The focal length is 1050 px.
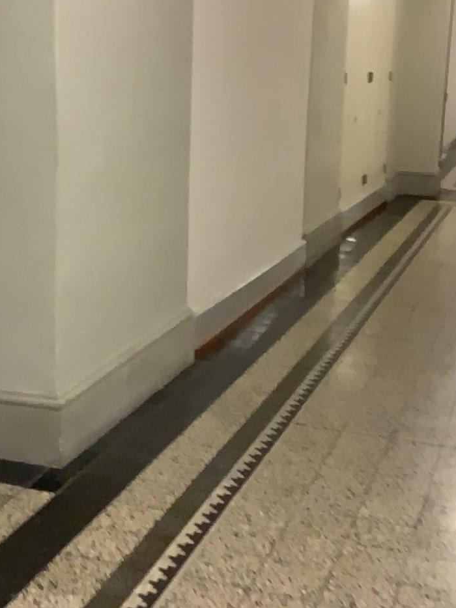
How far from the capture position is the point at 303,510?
3651 mm

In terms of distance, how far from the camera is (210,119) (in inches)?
194

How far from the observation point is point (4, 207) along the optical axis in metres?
3.74

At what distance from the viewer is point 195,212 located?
491 centimetres

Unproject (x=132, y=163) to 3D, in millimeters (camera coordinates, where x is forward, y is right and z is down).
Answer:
(4316, -398, -584)

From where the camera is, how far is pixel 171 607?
2.97 m

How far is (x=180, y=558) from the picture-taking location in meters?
3.26

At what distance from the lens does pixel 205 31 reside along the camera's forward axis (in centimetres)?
474

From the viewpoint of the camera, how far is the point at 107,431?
14.0 feet

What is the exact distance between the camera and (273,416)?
14.9 ft
